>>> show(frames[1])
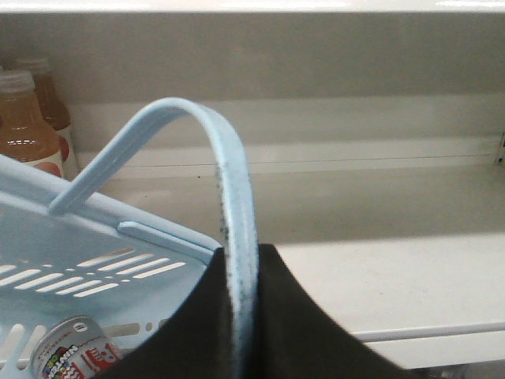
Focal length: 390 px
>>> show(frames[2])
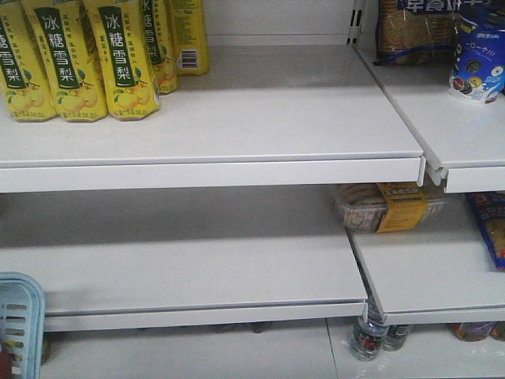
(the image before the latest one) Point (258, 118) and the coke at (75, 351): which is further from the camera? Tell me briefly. That's point (258, 118).
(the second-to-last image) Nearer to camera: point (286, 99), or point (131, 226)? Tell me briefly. Point (131, 226) is nearer.
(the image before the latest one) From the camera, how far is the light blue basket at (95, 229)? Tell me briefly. Around 8 inches.
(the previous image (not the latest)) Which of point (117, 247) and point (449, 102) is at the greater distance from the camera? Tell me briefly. Probably point (449, 102).
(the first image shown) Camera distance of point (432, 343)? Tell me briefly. It's 14 inches away.
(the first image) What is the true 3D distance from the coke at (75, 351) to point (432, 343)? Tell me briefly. Approximately 12 inches.
